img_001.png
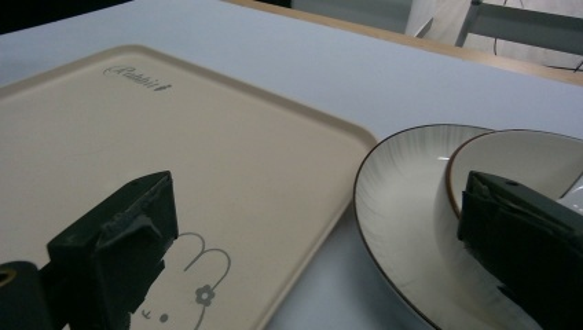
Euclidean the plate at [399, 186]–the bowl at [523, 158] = 78 mm
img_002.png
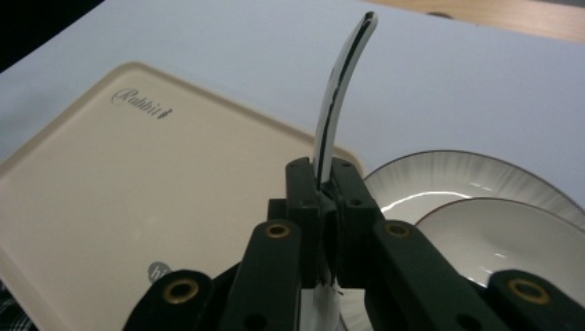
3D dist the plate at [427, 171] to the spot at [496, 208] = 75 mm
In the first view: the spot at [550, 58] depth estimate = 1681 mm
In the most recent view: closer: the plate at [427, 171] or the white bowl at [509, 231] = the white bowl
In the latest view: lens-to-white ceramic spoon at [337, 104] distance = 102 mm
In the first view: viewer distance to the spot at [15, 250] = 192 mm
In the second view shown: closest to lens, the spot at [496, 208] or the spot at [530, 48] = the spot at [496, 208]
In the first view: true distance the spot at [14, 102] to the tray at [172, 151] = 205 mm
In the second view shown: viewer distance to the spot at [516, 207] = 172 mm
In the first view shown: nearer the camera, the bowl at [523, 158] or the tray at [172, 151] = the bowl
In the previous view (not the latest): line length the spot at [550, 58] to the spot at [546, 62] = 27 mm
